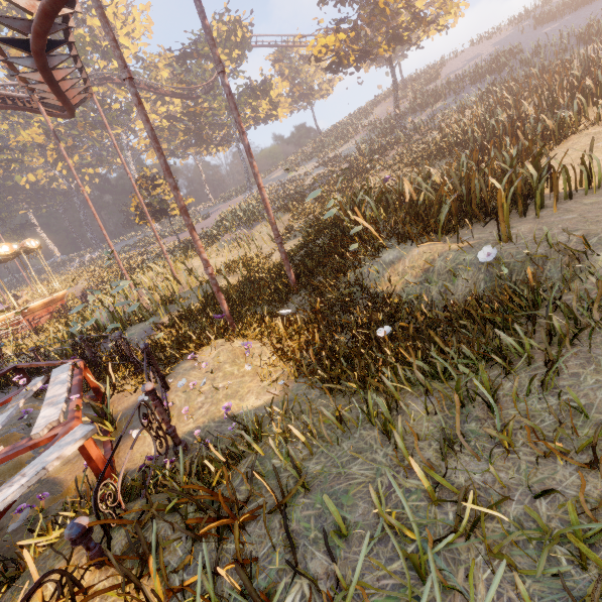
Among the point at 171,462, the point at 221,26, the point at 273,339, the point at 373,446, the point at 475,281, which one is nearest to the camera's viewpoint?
the point at 373,446

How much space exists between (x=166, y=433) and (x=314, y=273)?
17.8 feet

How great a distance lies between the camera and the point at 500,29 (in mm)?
46809

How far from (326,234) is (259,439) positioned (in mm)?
7958

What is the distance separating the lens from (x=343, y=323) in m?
6.15

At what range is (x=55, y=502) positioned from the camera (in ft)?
15.2

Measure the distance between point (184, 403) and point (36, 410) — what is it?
14.1 feet

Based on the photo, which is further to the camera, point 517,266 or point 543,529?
point 517,266

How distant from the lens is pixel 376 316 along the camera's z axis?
5592 mm

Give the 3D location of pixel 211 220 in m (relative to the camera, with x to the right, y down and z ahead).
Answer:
(-11.09, -9.96, 39.43)

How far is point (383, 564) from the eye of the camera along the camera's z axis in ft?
5.59

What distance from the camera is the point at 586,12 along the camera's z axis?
30766 mm

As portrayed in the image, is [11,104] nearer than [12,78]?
Yes

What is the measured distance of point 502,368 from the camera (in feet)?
9.29

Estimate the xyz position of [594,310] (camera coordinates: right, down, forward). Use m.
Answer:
(2.31, 0.07, 2.60)

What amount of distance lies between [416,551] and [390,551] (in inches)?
5.4

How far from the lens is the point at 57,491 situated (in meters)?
4.82

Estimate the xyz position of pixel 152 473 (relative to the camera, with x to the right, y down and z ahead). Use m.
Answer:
(-1.82, 2.10, 3.90)

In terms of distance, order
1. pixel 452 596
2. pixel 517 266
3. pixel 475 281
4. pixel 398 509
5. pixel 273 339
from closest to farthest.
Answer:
1. pixel 452 596
2. pixel 398 509
3. pixel 517 266
4. pixel 475 281
5. pixel 273 339

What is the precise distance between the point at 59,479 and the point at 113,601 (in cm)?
405

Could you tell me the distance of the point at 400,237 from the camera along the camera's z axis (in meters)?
6.80

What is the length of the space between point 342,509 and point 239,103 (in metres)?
45.9

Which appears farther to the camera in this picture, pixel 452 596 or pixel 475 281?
pixel 475 281
